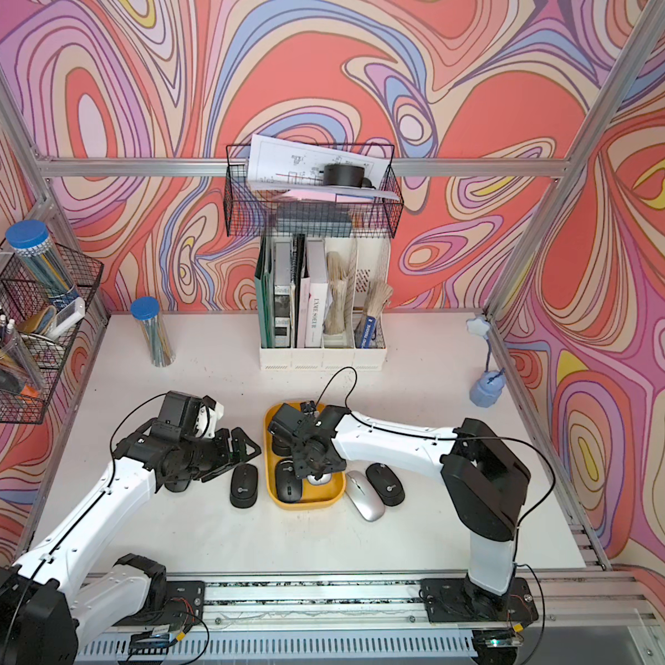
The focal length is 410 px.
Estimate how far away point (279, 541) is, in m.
0.83
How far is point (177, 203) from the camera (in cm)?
100.1
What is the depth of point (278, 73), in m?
0.80
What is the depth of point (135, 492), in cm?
52.8
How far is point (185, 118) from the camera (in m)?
0.86
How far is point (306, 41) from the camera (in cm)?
76.1
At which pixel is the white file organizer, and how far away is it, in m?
(323, 302), 0.964 m
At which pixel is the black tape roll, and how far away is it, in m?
(334, 175), 0.842 m
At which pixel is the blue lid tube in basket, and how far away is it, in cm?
(30, 240), 70.4 cm
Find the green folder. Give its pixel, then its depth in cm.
(265, 282), 88.5 cm
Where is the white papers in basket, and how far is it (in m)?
(272, 161), 0.868 m
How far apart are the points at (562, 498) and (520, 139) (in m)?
0.80
